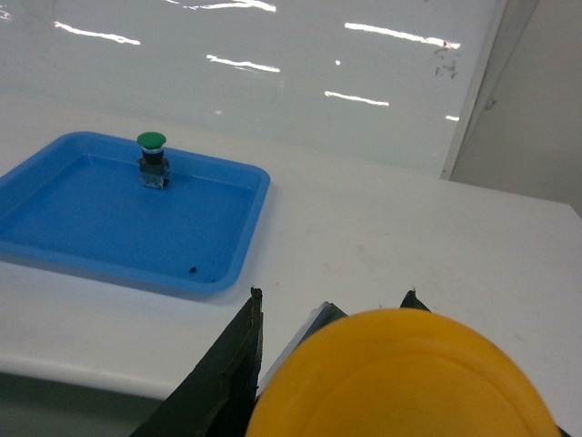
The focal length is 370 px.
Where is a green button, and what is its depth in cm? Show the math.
Position in the image: (150, 140)
Opposite edges: (137, 141), (165, 141)
Span in the image = 165 - 137 = 28 px
Actual span ≈ 3.6 cm
Depth = focal length * actual span / span in the image = 370 * 3.6 / 28 = 47.6 cm
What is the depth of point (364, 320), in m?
0.072
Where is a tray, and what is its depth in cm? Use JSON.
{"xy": [188, 243], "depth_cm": 46.1}
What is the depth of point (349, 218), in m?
0.568
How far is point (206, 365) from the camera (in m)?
0.072
